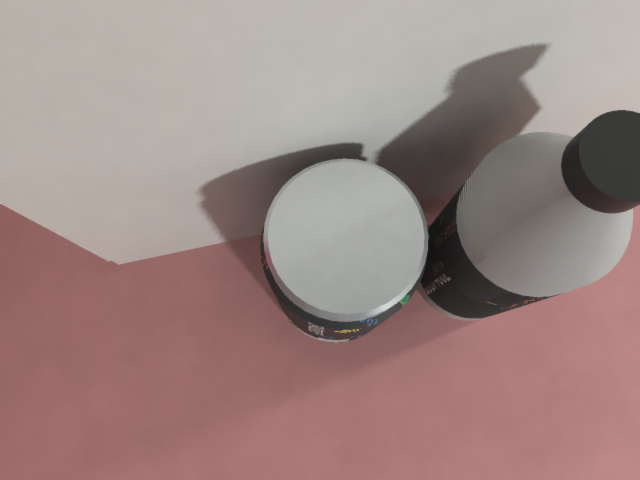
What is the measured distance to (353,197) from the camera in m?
0.237

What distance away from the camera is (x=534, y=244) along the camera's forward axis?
0.212 meters

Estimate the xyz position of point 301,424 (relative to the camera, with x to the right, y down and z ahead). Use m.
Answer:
(-0.011, 0.111, 0.345)

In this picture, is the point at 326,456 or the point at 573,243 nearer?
the point at 573,243

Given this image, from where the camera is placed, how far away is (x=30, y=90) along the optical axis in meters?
0.160

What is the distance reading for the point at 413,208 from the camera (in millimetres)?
237

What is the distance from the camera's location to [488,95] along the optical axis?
0.769 ft

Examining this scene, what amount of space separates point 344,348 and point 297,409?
4.6cm

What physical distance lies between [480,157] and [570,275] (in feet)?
0.368

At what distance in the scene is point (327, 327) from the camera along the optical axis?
0.245 m

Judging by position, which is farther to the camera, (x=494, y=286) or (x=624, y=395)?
(x=624, y=395)

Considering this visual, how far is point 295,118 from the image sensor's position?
0.706 feet

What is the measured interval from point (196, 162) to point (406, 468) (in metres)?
0.222

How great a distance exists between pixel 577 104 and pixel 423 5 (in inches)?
5.47

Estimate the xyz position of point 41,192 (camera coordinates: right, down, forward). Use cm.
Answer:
(-11.1, -1.9, 23.0)

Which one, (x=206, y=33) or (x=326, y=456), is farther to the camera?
(x=326, y=456)

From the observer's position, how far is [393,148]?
270mm
